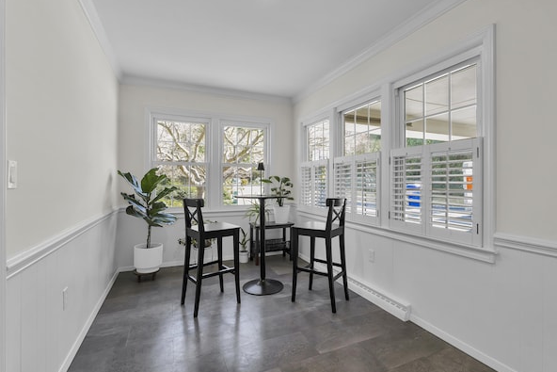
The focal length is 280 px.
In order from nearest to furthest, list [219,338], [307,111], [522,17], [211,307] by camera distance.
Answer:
[522,17], [219,338], [211,307], [307,111]

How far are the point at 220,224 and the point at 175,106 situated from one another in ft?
6.60

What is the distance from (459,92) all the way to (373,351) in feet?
6.57

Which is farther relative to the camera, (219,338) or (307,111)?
(307,111)

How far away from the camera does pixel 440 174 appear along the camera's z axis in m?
2.10

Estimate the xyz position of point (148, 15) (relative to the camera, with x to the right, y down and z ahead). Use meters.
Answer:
(-1.08, -1.42, 2.32)

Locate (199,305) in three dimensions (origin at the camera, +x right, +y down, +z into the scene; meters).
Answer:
(-0.73, 1.12, 2.66)

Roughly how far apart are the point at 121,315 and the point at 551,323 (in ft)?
9.98

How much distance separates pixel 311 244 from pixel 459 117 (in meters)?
1.81

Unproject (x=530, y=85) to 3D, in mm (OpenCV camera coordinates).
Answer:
(1463, -585, 1565)

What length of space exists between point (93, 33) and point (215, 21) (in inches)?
41.5

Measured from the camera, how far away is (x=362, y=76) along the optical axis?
2959 millimetres

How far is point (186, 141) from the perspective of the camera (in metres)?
4.09

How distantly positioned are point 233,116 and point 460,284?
345cm

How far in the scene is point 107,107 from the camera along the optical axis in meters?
3.02

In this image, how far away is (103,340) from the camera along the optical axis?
6.92 feet

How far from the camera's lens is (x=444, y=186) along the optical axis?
2071mm

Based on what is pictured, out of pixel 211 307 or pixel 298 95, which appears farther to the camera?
pixel 298 95

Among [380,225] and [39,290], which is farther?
[380,225]

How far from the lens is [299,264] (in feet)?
13.0

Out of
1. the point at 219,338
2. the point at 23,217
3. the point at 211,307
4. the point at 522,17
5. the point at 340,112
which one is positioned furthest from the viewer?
the point at 340,112

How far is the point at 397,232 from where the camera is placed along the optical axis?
2.48 metres

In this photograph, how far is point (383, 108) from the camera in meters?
2.67
